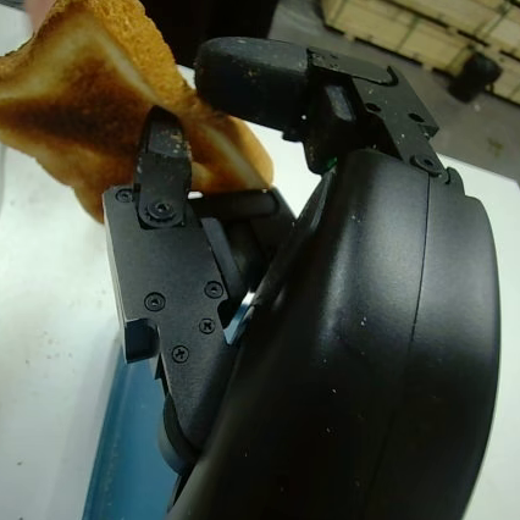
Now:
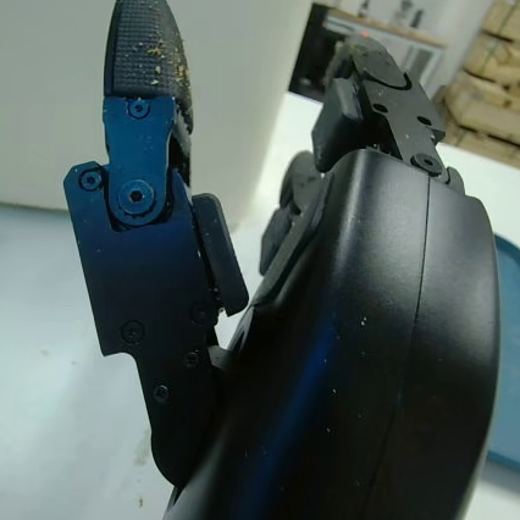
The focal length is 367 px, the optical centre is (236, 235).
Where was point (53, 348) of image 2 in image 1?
out of view
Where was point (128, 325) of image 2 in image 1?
on the gripper
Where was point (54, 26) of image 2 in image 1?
out of view
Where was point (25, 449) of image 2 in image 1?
out of view
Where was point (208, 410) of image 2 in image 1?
on the gripper
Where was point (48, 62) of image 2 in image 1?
out of view
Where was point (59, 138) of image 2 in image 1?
out of view
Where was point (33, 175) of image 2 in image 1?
out of view
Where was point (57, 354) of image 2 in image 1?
out of view
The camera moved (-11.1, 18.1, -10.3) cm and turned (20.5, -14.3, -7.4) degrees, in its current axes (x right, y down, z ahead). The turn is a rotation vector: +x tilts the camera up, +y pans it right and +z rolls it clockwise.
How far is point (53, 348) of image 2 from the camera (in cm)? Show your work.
Same point in image 1: out of view, so can't triangulate
Estimated depth ≈ 19.0 cm
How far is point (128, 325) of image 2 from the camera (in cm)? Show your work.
Same point in image 1: it moves with the camera, so can't triangulate
Estimated depth ≈ 6.8 cm
